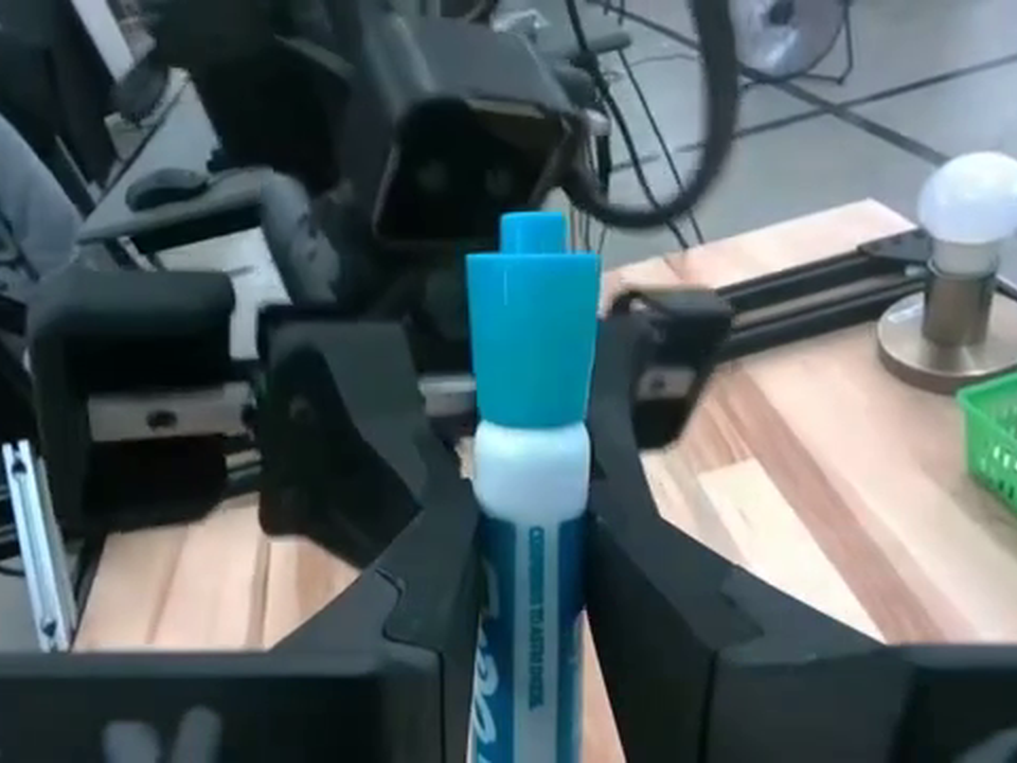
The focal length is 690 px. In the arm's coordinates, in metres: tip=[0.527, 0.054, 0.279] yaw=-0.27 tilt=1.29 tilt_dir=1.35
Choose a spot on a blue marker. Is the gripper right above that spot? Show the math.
Blue marker: pixel (532, 282)
Going straight down, the gripper lands at: (527, 502)
Error right in the picture ≈ 0.005 m
Error up in the picture ≈ 0.000 m
Picture right, in the arm's axes = (cos(yaw), sin(yaw)) = (cos(-0.27), sin(-0.27)) = (0.964, -0.267)
Picture up, in the arm's axes = (-sin(yaw), cos(yaw)) = (0.267, 0.964)
Move = error right · picture right + error up · picture up = 0.005 · (0.964, -0.267) + 0.000 · (0.267, 0.964) = (0.005, -0.001) m
Target = tip + move = (0.527, 0.054) + (0.005, -0.001) = (0.532, 0.053) m
Distance to move = √(0.005² + (-0.001)²) = 0.005 m
Lined up (within 0.02 m)? 0.005 < 0.02, so yes
